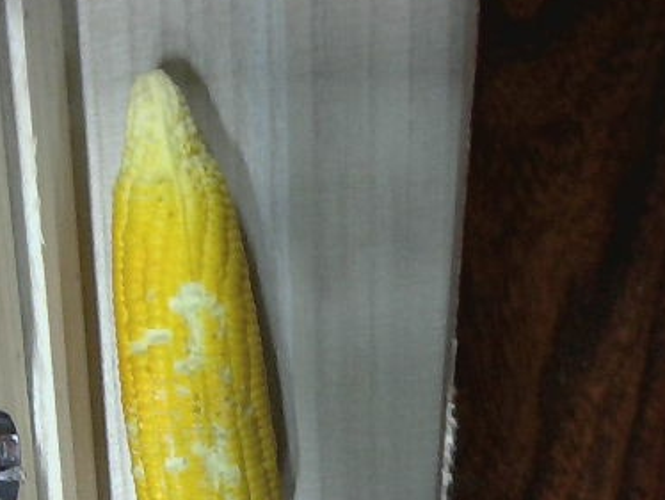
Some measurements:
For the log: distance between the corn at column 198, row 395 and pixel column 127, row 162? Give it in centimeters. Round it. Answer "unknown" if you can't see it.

7 cm

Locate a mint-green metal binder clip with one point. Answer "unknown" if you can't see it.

unknown

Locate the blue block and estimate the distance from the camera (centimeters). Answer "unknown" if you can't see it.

unknown

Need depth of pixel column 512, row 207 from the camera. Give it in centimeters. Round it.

19 cm

